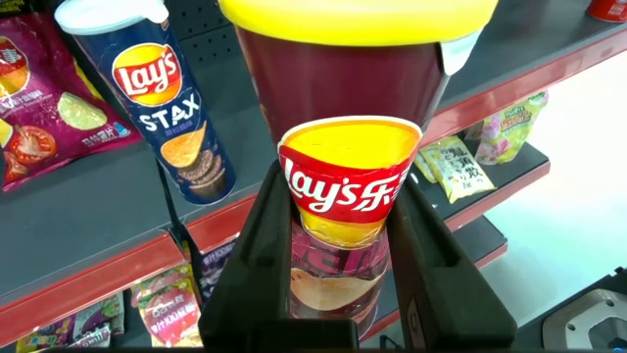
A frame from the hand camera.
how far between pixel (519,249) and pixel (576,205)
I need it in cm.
About 37.1 cm
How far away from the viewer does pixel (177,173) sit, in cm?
About 31.4 cm
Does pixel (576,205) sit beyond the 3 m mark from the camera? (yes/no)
No
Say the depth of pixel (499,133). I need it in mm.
About 808 mm
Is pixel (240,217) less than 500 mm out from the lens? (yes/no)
Yes
